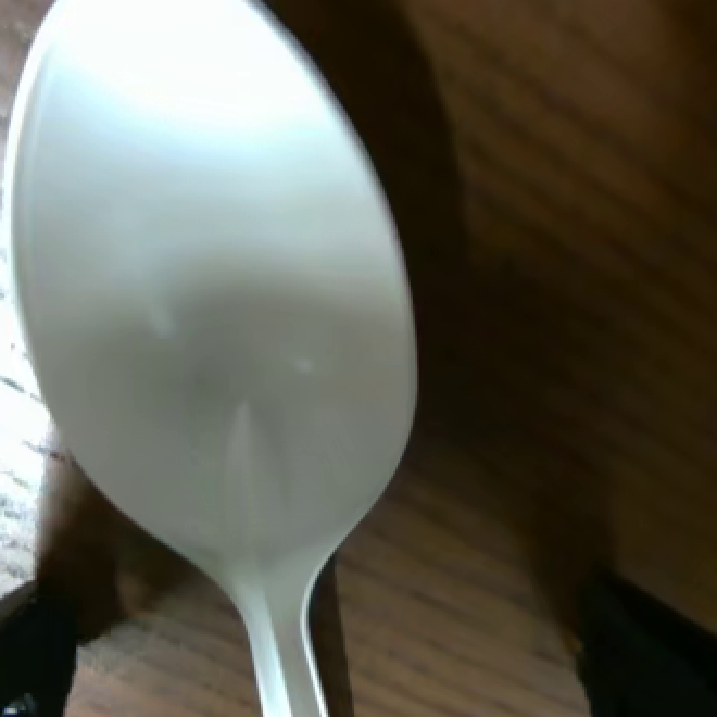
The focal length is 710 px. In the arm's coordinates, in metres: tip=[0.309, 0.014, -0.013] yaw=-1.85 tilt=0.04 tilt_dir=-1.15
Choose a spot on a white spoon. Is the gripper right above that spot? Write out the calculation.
White spoon: at (211, 274)
Spot straight below the gripper: (311, 638)
Offset right in the image ≈ -0.010 m
Offset up in the image ≈ 0.051 m
Image right, in the arm's axes = (cos(yaw), sin(yaw)) = (cos(-1.85), sin(-1.85)) = (-0.276, -0.961)
Image up, in the arm's axes = (-sin(yaw), cos(yaw)) = (0.961, -0.276)
Move = offset right * image right + offset up * image up = -0.010 * (-0.276, -0.961) + 0.051 * (0.961, -0.276) = (0.052, -0.004) m
Target = tip + move = (0.309, 0.014) + (0.052, -0.004) = (0.361, 0.010) m
Length of the move = sqrt(0.052^2 + (-0.004)^2) = 0.052 m
Lined up (within 0.02 m)? 0.052 >= 0.02, so no
